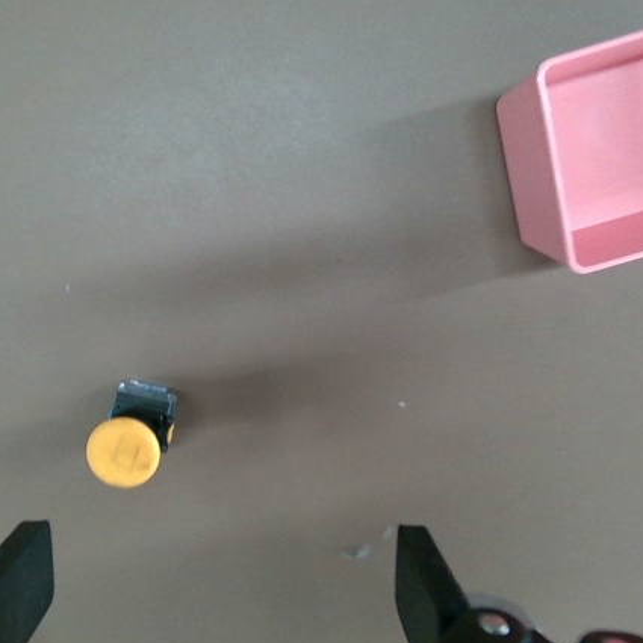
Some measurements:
Should the camera pan left to bring the pink box seen at [625, 132] to the centre of the shot?
Answer: no
Someone sharing the camera's viewpoint is told to glance toward the pink box seen at [625, 132]. With 12 o'clock straight ahead, should they glance nearer 9 o'clock or 3 o'clock?
Answer: 3 o'clock
